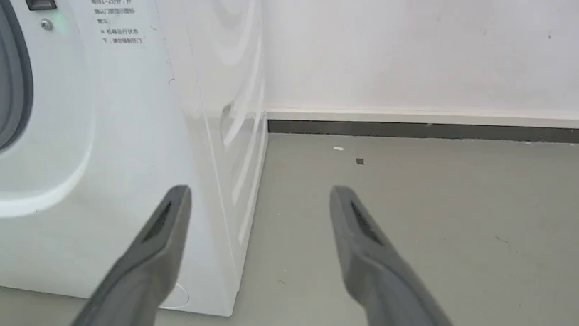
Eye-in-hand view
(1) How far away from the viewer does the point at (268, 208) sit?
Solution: 29 inches
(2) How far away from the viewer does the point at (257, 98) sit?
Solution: 27 inches
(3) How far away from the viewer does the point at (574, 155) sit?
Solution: 33 inches
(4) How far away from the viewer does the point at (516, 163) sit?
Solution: 32 inches
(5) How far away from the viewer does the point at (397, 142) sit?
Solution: 35 inches
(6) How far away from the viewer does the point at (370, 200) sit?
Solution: 29 inches
